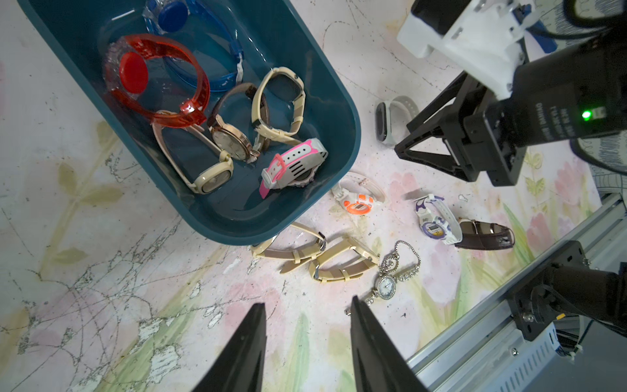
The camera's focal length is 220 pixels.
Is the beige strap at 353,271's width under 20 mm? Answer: No
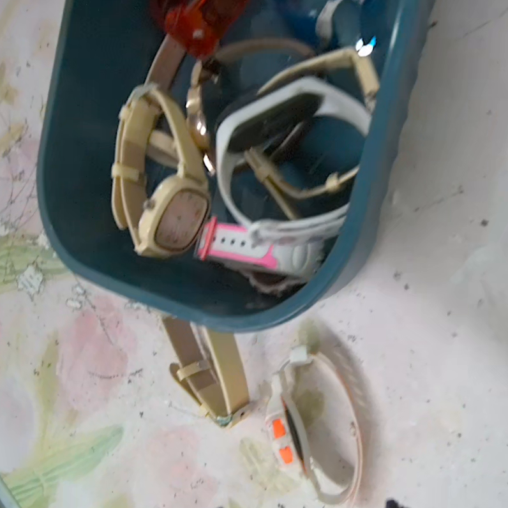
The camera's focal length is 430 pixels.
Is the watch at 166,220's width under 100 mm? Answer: Yes
